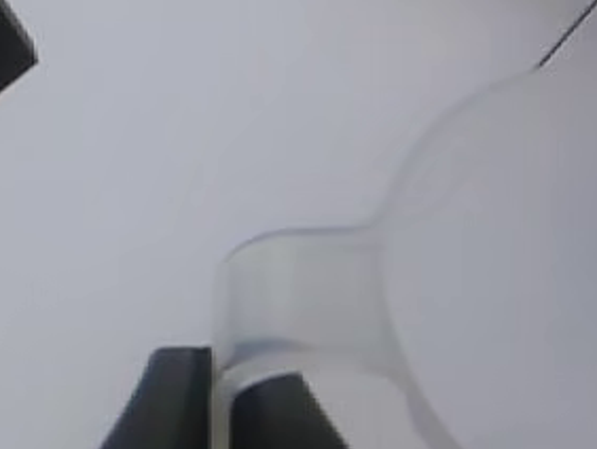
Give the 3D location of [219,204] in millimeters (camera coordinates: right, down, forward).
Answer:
(-36, -9, 488)

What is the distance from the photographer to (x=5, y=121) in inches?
20.95

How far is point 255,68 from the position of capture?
507 mm

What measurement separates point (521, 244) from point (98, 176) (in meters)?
0.198

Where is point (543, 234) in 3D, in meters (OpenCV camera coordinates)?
(0.094, 0.003, 0.431)

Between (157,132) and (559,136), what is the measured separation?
0.597 ft

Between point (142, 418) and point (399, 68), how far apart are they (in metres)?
0.397

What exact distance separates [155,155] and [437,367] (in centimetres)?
16.9

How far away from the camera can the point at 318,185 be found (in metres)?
0.474

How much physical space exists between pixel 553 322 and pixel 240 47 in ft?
0.643

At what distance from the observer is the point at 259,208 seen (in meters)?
0.480

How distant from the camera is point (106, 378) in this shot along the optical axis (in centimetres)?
47.3

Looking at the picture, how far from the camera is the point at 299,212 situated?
47.3cm

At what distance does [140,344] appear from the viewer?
0.475 metres

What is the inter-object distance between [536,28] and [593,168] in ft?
0.232

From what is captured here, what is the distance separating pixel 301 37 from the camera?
0.505 m

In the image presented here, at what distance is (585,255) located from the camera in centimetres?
42.4

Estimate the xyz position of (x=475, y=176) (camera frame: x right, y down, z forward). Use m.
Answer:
(0.072, -0.020, 0.452)
